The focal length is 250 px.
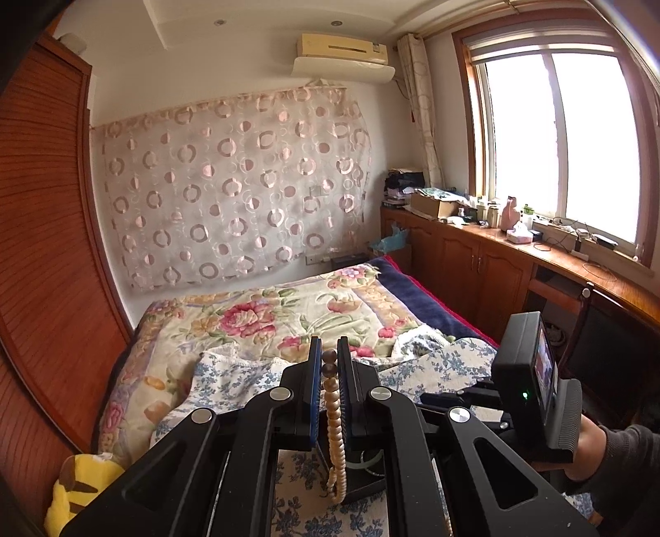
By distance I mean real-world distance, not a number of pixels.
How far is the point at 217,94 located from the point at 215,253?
1.314 meters

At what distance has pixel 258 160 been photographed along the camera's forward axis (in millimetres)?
1769

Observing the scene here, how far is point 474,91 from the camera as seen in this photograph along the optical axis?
133.4cm

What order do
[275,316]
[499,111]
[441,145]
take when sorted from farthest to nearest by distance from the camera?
1. [441,145]
2. [499,111]
3. [275,316]

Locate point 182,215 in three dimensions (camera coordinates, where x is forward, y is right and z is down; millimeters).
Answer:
(1706, -1153, -512)

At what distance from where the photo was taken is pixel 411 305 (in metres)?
1.173

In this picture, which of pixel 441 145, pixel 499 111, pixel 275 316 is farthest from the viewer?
pixel 441 145

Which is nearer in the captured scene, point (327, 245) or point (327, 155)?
point (327, 155)

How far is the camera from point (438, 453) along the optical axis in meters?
0.059

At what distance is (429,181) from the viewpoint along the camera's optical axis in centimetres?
196.4

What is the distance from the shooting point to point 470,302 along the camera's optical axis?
150.3 centimetres

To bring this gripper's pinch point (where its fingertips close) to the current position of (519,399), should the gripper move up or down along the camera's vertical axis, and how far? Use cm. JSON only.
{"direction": "down", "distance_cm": 4.6}

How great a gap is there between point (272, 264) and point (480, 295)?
1643 mm

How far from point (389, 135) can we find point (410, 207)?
768mm

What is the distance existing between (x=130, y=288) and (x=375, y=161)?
2467 millimetres

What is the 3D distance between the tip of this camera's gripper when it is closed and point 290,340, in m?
0.894

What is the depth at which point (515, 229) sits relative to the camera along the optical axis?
1.173 m

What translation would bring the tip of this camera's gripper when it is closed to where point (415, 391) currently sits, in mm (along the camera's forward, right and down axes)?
(264, 149, 156)

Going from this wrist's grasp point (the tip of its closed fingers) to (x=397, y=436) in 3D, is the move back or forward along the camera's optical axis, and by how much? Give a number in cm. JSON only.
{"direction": "back", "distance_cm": 7.4}

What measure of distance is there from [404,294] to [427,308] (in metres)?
0.168

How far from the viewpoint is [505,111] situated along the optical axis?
1231 millimetres

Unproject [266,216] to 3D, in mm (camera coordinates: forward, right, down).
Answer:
(1973, -510, -527)

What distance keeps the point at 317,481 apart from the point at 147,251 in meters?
2.105

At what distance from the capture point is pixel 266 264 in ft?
6.964

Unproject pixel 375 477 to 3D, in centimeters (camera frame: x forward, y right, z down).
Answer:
(25.2, 6.0, 25.3)

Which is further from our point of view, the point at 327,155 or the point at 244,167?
the point at 327,155
